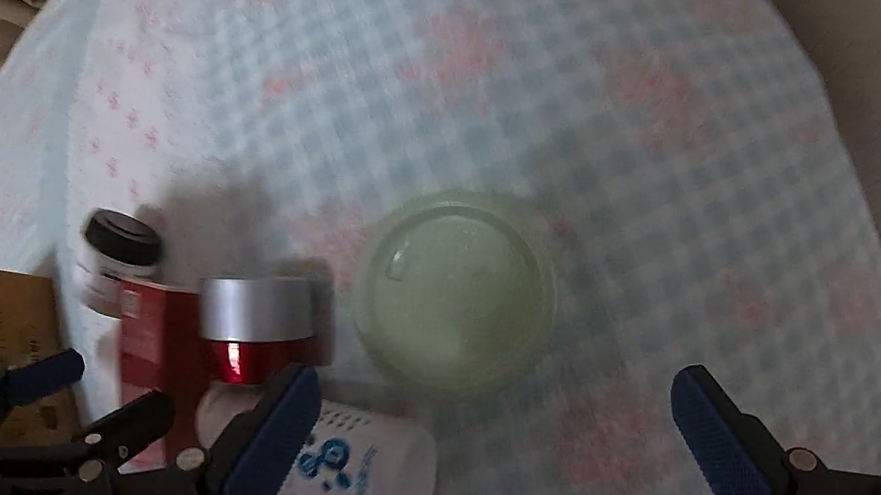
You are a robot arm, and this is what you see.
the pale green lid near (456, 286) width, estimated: 0.079 meters
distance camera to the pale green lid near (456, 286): 0.157 meters
